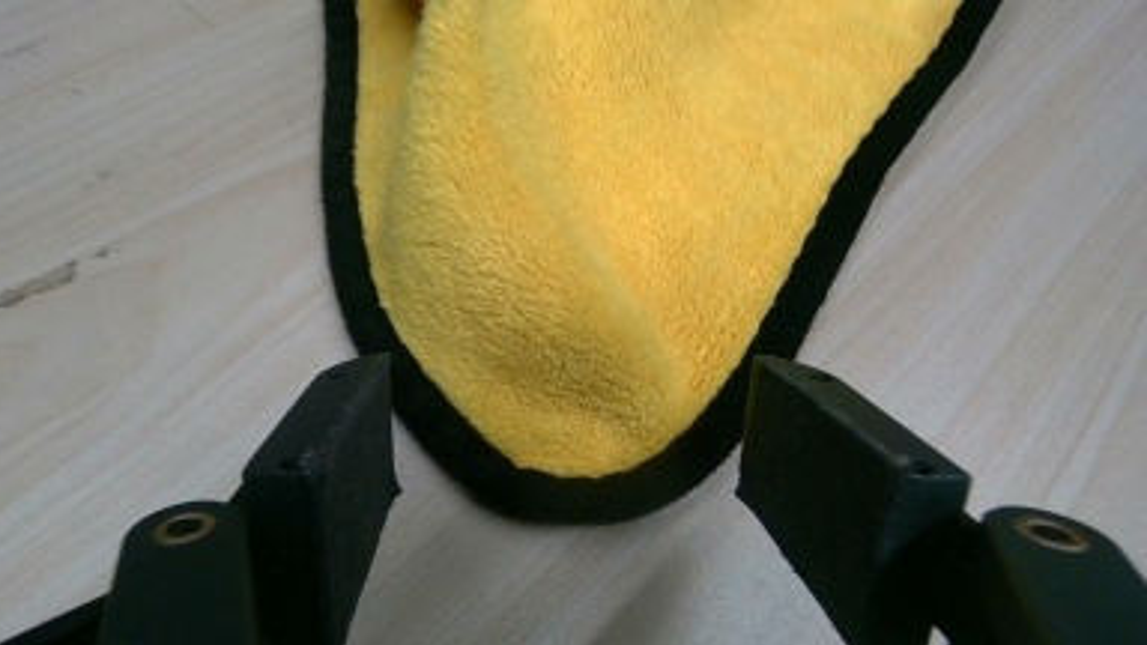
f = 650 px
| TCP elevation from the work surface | 2 cm |
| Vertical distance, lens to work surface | 12 cm |
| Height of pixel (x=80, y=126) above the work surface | 0 cm |
